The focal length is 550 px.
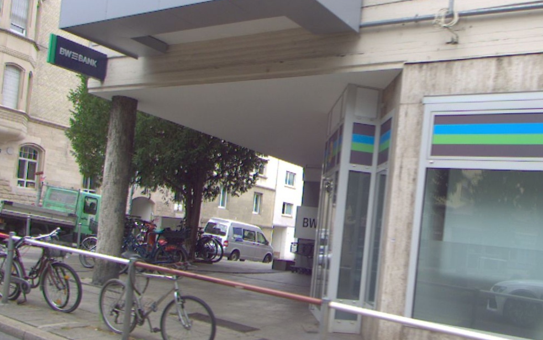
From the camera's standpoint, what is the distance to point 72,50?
32.7 ft

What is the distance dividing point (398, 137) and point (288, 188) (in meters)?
45.9

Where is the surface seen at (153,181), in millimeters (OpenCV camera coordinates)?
(-2981, 310, 14752)

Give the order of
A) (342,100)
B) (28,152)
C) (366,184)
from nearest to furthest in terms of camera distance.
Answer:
(366,184) < (342,100) < (28,152)

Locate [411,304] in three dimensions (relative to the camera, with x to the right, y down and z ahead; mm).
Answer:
(1637, 1515, 6125)

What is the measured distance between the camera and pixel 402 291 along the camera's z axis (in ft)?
20.4

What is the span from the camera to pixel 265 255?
30722 millimetres

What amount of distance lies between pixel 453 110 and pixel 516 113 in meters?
0.73

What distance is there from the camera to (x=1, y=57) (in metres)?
28.2

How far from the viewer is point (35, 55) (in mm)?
30359

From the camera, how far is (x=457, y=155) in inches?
238

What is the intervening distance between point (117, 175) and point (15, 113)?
67.8 feet

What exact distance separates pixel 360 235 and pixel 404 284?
1.41 m

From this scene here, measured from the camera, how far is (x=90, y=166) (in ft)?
51.0

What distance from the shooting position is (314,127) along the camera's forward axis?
1093cm

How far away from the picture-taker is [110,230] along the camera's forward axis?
33.9 ft

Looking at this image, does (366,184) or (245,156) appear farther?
(245,156)

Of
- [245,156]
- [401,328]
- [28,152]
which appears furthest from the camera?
[28,152]

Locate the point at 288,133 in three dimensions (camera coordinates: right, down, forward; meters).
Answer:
(0.40, -0.74, 11.92)

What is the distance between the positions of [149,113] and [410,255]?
7.09 metres

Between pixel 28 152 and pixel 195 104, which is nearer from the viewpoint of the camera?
pixel 195 104

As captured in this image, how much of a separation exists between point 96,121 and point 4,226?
19.7ft

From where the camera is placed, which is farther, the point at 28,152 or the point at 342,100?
the point at 28,152
